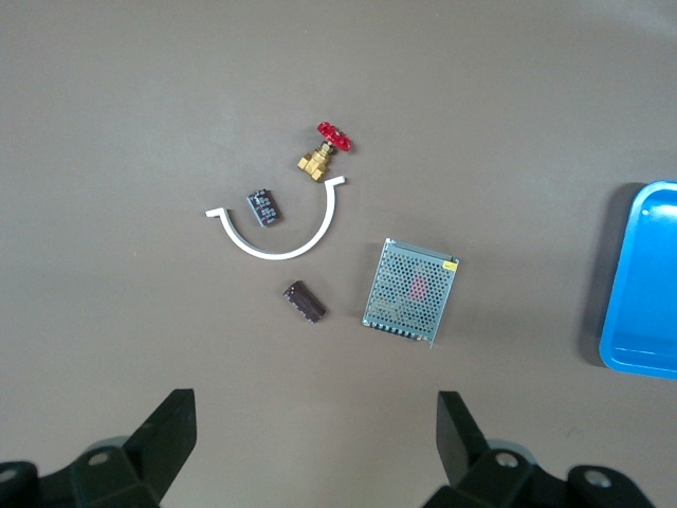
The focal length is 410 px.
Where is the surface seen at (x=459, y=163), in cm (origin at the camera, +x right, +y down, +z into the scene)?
(16.3, -13.1, 56.6)

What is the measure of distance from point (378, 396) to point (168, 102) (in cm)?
52.5

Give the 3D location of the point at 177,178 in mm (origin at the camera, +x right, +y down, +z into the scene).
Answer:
(-237, -116, 589)

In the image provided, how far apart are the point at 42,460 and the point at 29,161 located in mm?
477

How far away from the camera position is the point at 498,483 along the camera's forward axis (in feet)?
0.313

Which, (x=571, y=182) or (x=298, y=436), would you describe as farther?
(x=298, y=436)

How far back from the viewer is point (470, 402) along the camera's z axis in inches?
24.14

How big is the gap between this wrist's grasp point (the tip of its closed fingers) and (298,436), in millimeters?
520

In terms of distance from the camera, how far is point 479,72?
0.548 m

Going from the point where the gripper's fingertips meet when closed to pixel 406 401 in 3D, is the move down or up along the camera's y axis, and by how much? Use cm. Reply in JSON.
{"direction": "down", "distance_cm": 15.4}

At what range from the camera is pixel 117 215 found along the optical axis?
0.601 meters

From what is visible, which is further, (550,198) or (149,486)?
(550,198)

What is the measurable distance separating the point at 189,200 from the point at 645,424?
2.456 feet

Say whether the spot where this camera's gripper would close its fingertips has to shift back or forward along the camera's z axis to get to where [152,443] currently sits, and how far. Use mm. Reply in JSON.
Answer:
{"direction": "back", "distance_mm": 47}

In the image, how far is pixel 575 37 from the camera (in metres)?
0.536

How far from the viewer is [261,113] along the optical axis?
571mm

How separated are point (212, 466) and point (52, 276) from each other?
38.4 cm

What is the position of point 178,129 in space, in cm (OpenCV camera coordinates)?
(-23.2, -18.3, 57.9)

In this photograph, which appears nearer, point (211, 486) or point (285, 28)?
point (285, 28)

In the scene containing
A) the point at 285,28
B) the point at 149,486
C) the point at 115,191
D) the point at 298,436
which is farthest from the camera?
the point at 298,436

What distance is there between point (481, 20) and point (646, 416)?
613 mm

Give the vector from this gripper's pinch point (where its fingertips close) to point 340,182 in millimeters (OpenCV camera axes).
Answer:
(8, -166, 396)

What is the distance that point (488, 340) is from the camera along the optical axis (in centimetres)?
59.9

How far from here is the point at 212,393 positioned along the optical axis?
63.2 cm

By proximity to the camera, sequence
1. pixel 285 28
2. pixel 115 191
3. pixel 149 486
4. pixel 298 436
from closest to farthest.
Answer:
pixel 149 486 < pixel 285 28 < pixel 115 191 < pixel 298 436

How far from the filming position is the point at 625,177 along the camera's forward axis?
557 mm

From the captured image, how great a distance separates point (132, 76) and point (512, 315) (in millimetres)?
639
